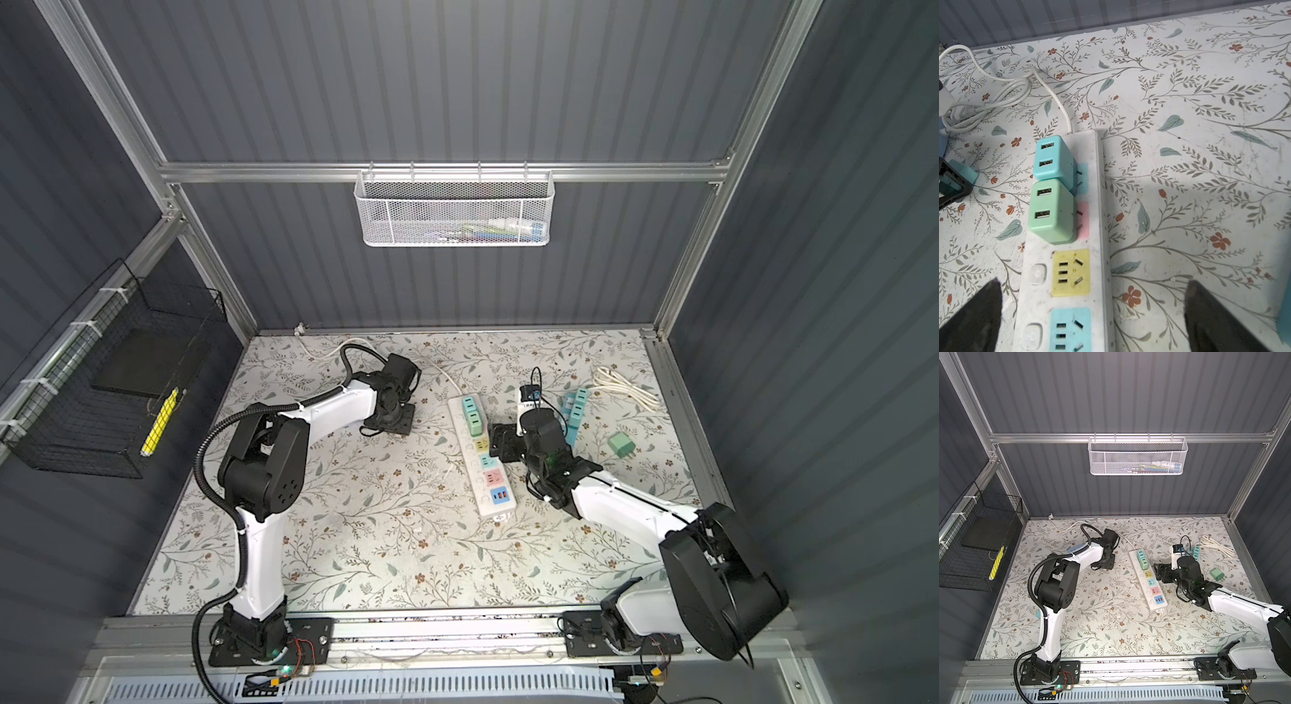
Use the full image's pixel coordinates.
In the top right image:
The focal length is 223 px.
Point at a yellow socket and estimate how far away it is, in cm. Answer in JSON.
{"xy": [1071, 272], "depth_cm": 18.9}
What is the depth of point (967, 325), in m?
0.07
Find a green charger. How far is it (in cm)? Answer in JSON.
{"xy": [1050, 213], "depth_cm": 16.9}
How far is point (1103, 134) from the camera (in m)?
0.29
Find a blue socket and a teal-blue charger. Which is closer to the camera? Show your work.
Blue socket: at (1069, 335), depth: about 16.7 cm
Teal-blue charger: at (1052, 159), depth: about 19.3 cm
Comparison: 16.7 < 19.3
Closer: blue socket
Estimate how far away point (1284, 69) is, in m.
0.26
